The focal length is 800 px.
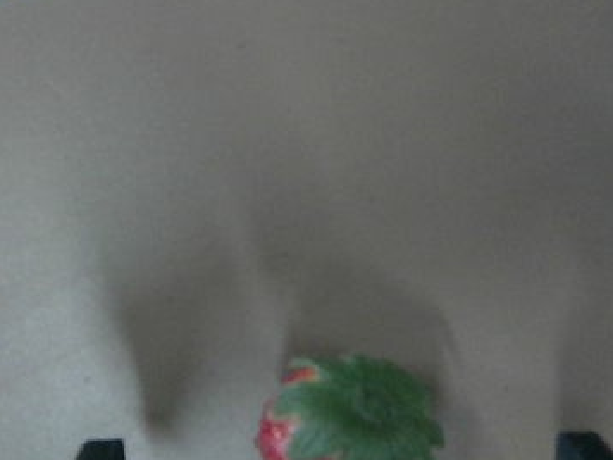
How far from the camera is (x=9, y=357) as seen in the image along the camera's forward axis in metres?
0.163

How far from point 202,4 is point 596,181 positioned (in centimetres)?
8.4

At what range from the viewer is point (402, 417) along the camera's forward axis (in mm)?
146

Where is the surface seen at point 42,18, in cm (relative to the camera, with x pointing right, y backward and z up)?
(-5.1, -15.0, 4.1)

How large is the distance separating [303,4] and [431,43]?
0.084ft

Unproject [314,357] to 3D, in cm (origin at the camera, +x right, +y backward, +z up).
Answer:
(0.1, -16.3, -2.6)

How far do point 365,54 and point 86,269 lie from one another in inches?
2.74

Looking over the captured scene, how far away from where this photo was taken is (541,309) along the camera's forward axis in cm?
16.2

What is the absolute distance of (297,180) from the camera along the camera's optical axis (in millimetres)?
157

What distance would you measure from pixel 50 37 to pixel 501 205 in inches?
3.69

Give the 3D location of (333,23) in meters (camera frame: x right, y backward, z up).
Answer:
(0.005, -0.151, 0.040)

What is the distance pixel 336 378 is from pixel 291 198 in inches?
1.38

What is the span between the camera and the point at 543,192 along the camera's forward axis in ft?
0.517

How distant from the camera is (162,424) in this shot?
16.6cm

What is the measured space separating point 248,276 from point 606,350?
73mm

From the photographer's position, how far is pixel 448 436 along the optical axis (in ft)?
0.547

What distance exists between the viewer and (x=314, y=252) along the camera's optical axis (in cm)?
15.9

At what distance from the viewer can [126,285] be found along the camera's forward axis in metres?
0.160
